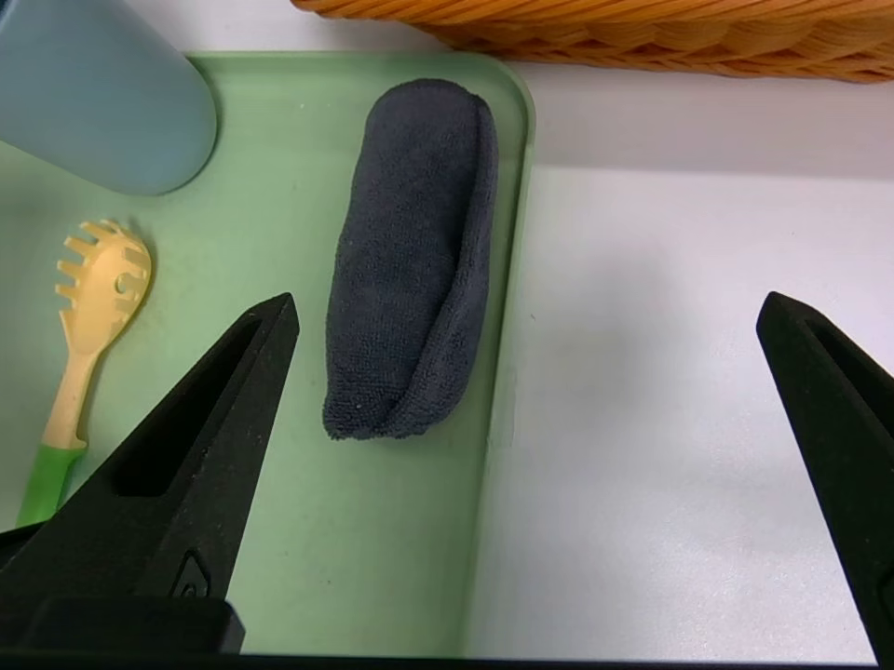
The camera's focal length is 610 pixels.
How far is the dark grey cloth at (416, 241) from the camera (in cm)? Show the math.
Real size ~ 12.5 cm
Edges: (389, 436), (439, 80)
Size in pixels = sqrt((439 - 389)**2 + (436 - 80)**2) = 359 px
Depth = focal length * real size / size in pixels = 610 * 12.5 / 359 = 21.2 cm
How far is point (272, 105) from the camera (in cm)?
28.2
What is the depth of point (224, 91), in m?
0.287
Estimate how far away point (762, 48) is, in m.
0.214
